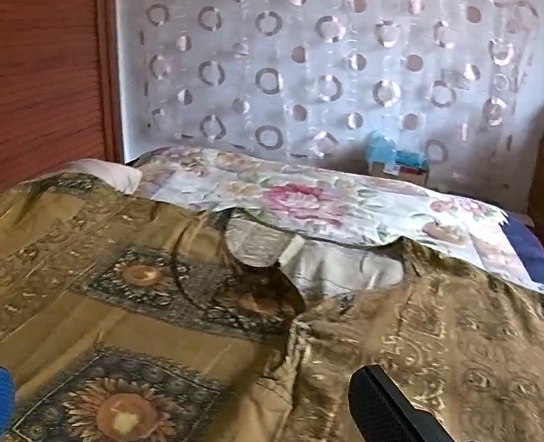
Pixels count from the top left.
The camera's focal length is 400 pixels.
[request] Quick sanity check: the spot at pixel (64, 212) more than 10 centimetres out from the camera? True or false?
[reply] True.
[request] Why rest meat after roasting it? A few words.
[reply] To keep it juicy
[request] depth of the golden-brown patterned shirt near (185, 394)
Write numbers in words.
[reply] Twenty-one centimetres.
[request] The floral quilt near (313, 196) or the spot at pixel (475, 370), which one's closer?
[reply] The spot at pixel (475, 370).
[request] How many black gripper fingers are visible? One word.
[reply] One
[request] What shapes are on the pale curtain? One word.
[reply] Circles
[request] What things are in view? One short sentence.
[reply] A brown patterned garment, a bed with a floral cover, a patterned curtain, a small box with blue plastic, and a black gripper finger.
